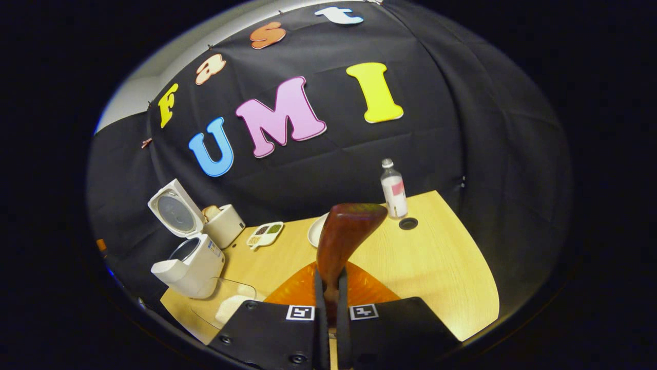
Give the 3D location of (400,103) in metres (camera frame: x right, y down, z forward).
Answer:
(0.269, -0.366, 0.508)

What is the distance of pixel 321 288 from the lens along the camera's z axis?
3.58 inches

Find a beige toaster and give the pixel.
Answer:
[225, 225]

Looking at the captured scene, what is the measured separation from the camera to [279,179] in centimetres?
72.2

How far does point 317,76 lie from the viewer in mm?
498

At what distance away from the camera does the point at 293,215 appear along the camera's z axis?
2.635 ft

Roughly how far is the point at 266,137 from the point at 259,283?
62.7 centimetres

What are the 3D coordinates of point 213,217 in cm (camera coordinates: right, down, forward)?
(-55.8, 16.1, 63.5)

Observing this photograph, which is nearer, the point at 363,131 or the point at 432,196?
the point at 432,196

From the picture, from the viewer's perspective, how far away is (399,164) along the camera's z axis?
2.018ft

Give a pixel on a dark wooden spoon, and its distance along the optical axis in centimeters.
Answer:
(344, 241), 9.2 centimeters

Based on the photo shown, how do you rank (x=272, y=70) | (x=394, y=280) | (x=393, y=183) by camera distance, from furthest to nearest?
(x=272, y=70) > (x=393, y=183) > (x=394, y=280)

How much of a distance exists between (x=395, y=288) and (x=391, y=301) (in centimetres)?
24.5

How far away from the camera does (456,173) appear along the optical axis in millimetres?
594

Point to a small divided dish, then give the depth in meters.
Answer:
[265, 234], 0.635 meters

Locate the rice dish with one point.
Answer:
(228, 308)

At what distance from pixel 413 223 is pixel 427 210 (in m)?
0.070

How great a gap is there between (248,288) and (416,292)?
1.426 feet

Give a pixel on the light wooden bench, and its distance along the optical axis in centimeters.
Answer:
[436, 256], 26.3 centimeters

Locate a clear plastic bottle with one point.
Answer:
[393, 188]

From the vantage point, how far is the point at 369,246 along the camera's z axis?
0.383 meters

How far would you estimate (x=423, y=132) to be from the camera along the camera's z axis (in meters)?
0.544

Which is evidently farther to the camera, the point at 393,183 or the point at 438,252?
the point at 393,183
